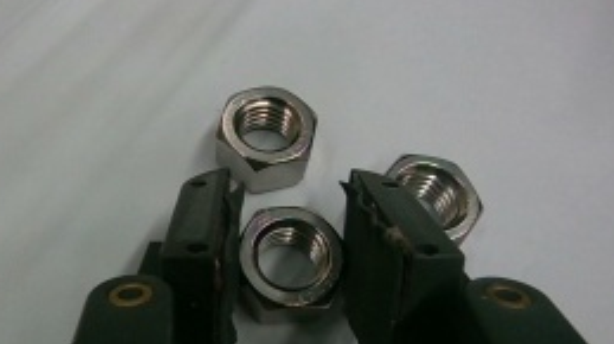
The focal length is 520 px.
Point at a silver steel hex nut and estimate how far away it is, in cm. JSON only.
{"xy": [432, 176], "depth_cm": 10.2}
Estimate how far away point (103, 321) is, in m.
0.061
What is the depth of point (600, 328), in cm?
10.8
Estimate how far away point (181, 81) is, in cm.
13.3
